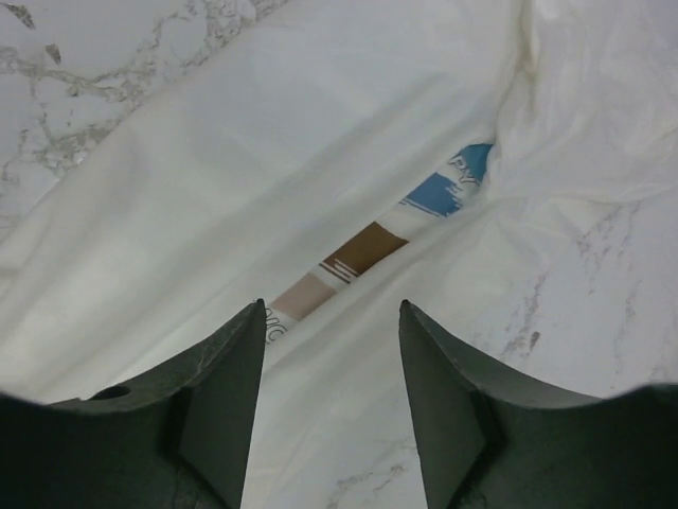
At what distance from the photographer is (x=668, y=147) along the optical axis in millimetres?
329

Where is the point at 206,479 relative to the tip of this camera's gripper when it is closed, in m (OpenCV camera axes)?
(-0.024, 0.023, -0.068)

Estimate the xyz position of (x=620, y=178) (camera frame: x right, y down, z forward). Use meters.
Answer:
(0.218, -0.059, 0.315)

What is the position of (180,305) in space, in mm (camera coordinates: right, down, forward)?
(-84, 27, 223)

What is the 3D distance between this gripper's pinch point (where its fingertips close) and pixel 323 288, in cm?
9.9

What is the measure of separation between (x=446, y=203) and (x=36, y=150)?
0.227 metres

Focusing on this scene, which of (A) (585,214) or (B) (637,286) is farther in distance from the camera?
(B) (637,286)

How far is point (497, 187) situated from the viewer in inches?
11.04

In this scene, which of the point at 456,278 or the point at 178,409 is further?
the point at 456,278

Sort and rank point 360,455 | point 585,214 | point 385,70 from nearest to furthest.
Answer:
1. point 385,70
2. point 360,455
3. point 585,214

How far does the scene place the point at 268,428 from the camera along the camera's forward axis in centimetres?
24.4

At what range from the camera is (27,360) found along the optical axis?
0.667 feet

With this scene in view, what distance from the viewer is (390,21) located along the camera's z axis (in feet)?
0.799

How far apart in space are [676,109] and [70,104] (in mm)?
424

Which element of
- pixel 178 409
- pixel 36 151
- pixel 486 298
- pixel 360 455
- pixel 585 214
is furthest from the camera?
pixel 585 214

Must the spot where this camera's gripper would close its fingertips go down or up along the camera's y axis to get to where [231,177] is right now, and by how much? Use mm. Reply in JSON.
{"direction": "up", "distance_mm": 63}

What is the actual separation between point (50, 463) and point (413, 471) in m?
0.279

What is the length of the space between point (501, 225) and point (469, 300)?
5.6cm

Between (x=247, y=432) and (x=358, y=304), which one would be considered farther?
(x=358, y=304)

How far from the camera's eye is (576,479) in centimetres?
4.6

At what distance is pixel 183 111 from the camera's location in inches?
8.50

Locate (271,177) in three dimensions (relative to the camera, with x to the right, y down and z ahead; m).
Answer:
(-0.037, -0.044, 0.232)

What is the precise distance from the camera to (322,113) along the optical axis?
23.8cm

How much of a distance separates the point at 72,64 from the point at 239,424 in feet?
0.636

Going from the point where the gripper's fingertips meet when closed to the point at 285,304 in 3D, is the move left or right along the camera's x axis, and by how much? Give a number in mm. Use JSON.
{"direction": "left", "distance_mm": 28}

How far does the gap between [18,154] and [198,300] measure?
110mm

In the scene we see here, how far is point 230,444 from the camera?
0.099 metres
